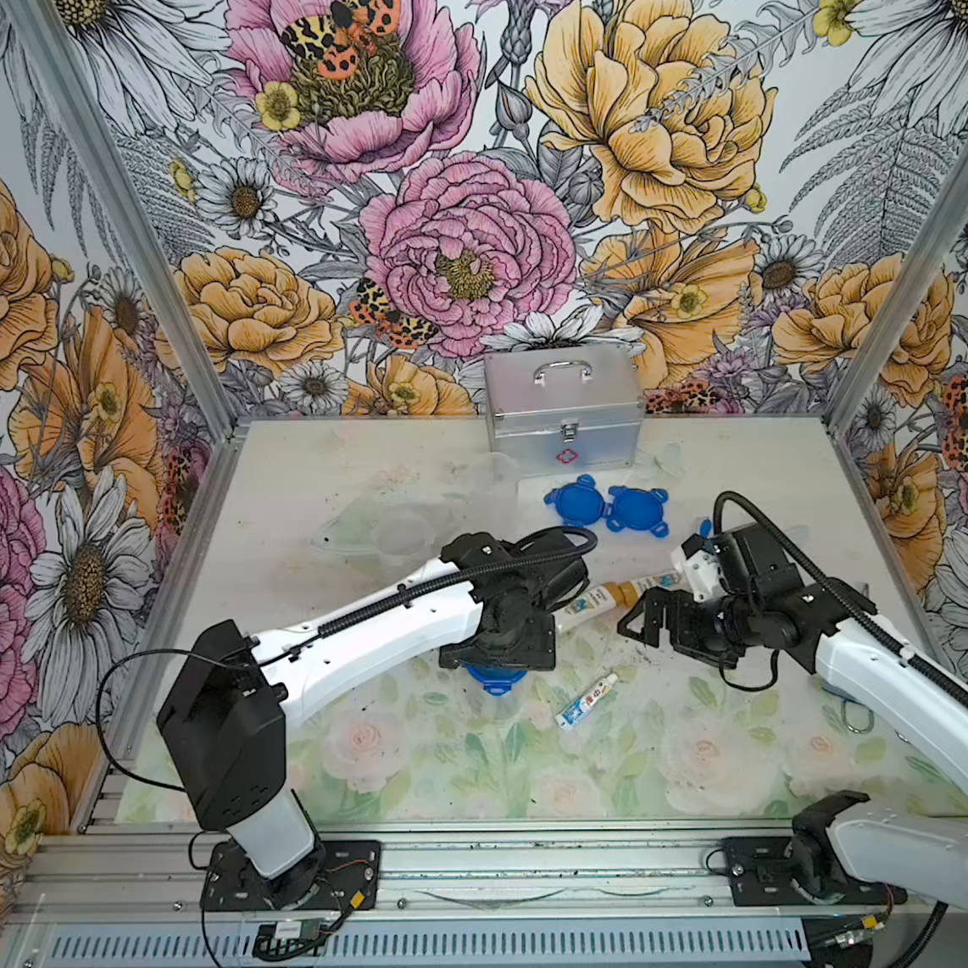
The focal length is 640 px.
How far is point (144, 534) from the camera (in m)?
1.013
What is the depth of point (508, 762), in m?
0.839
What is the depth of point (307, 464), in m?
1.183
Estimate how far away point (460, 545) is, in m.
0.579
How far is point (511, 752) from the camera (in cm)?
84.8
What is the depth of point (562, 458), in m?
1.120
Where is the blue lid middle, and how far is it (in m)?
(634, 508), 1.102 m
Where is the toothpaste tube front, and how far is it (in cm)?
(572, 711), 87.2 cm
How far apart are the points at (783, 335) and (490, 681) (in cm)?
80.0
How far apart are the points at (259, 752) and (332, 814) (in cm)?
44.3
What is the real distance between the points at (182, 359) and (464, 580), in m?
0.829
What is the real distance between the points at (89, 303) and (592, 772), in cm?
91.8
